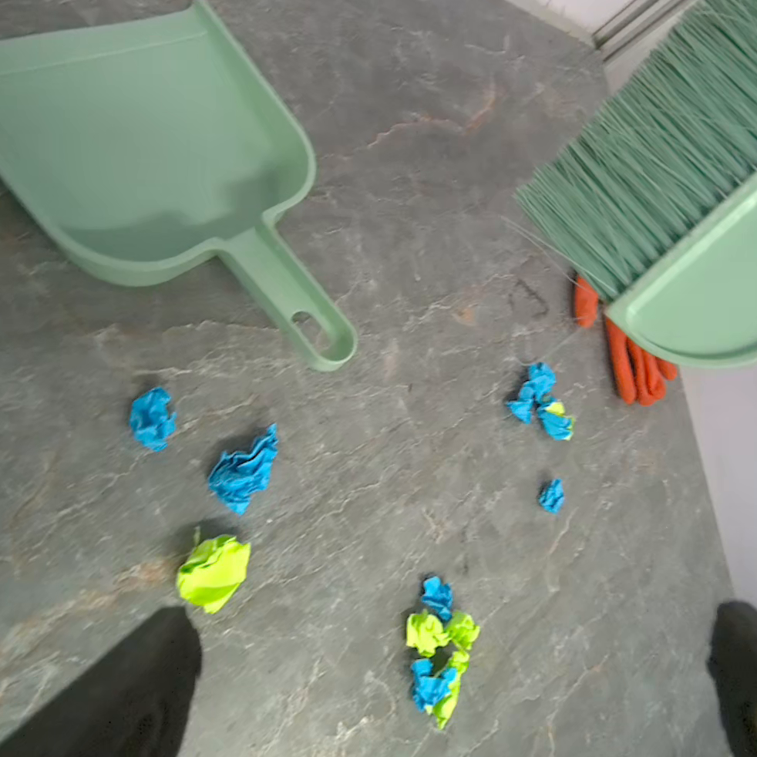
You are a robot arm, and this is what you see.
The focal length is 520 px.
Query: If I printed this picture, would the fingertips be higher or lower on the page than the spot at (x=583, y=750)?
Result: Higher
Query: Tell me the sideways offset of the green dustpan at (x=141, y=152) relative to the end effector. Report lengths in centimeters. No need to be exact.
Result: 15 centimetres left
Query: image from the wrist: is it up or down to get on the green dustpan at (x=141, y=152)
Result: Up
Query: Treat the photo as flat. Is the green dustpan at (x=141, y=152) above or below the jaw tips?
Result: Above
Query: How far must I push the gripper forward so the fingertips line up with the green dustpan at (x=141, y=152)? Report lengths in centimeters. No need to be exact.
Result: 22 centimetres
